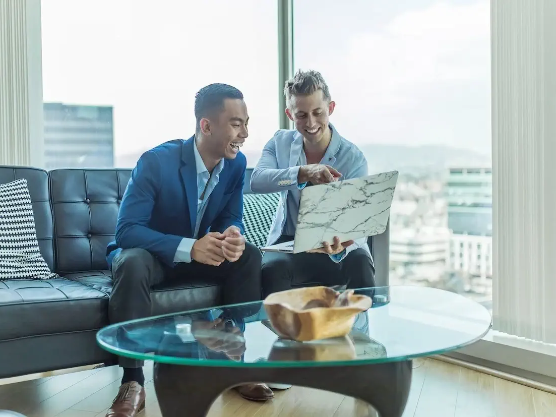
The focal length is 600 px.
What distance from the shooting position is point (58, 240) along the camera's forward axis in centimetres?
242

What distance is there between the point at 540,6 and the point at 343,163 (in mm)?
924

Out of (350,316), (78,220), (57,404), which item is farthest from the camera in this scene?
(78,220)

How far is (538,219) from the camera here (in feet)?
7.62

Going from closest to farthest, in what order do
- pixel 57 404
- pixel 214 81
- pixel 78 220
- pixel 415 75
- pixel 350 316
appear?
pixel 350 316 → pixel 57 404 → pixel 78 220 → pixel 415 75 → pixel 214 81

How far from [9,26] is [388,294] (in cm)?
216

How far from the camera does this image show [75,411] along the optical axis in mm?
1944

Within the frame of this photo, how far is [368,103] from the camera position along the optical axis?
10.4 feet

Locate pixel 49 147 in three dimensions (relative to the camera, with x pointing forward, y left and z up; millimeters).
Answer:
(3043, 1183, 316)

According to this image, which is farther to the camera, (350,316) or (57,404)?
(57,404)

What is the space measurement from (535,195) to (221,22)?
213cm

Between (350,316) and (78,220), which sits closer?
(350,316)

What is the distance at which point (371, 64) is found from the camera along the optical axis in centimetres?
315

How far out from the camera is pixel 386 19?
3.06 metres

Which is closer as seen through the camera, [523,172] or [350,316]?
[350,316]

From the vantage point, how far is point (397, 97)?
3021mm

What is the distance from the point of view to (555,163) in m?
2.27

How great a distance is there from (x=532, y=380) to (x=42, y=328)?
1.77 metres

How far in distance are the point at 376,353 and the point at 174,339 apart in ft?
1.43

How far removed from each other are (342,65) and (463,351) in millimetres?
1633

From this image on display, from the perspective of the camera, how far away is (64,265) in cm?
241

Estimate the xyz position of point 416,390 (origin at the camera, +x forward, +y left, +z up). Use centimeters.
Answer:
(221, -50, -66)

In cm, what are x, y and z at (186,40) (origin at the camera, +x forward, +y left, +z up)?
(347, 54, 98)
